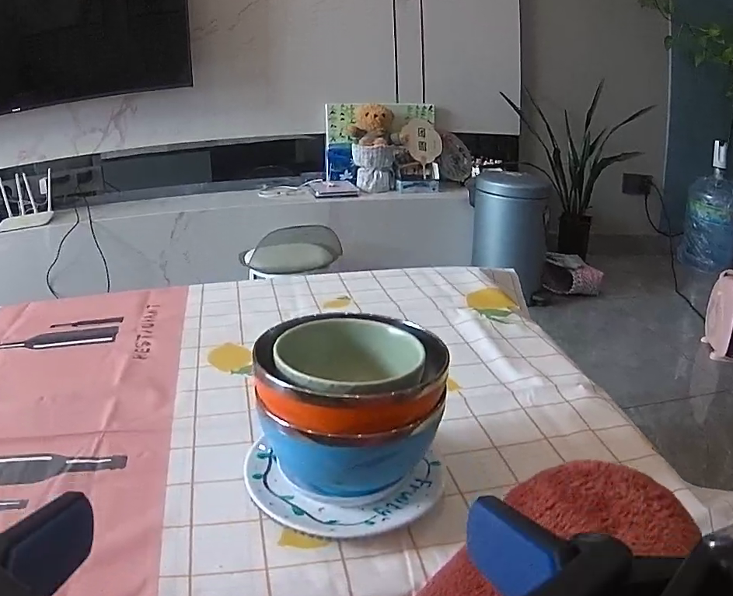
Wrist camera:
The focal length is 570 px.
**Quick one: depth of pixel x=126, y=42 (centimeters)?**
About 159.3 centimeters.

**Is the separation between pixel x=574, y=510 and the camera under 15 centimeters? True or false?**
False.

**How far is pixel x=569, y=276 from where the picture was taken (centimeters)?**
About 181.8 centimeters.

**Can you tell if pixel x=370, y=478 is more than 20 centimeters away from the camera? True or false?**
True.

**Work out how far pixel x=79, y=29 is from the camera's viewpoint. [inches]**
About 60.6 inches.

